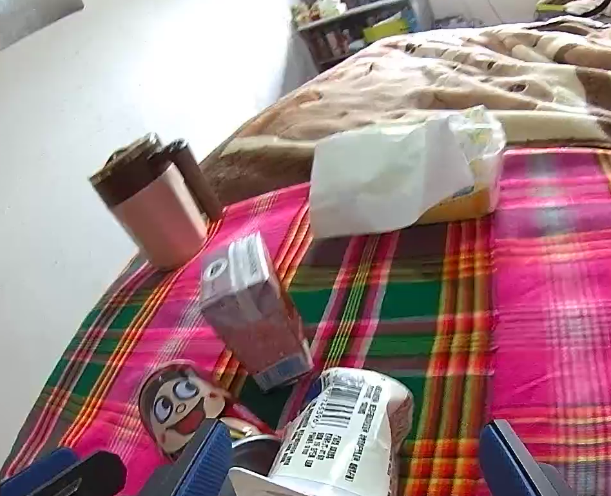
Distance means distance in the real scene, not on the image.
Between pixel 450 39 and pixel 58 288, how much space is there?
1.494 meters

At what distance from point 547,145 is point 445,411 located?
1.270 ft

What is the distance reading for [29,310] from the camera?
1.011 meters

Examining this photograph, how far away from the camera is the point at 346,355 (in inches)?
8.44

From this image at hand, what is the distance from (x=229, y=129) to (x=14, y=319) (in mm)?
1207

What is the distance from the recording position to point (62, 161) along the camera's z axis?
1124mm

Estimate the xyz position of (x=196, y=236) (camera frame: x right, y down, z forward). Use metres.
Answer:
(-0.116, -0.015, 0.417)

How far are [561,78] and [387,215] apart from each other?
58.1cm

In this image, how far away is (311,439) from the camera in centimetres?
11.8

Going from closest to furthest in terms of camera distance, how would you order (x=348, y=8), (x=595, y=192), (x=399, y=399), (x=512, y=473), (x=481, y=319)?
1. (x=512, y=473)
2. (x=399, y=399)
3. (x=481, y=319)
4. (x=595, y=192)
5. (x=348, y=8)

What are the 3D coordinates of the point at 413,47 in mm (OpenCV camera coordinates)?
(333, -690, 1182)

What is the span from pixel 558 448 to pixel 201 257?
0.354 m

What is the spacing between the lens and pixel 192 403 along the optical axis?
166mm

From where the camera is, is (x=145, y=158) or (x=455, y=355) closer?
(x=455, y=355)

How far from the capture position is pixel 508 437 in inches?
3.22

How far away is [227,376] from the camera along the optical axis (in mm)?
242

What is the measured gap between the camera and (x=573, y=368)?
14.6cm

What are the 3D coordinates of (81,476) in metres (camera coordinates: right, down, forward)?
(-0.086, 0.078, 0.112)

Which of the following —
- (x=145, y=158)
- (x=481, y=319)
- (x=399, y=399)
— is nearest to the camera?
(x=399, y=399)

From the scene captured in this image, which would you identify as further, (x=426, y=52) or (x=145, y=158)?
(x=426, y=52)

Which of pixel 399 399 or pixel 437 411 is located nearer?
pixel 399 399

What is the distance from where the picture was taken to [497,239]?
237 millimetres

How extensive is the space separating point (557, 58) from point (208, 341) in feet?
3.033
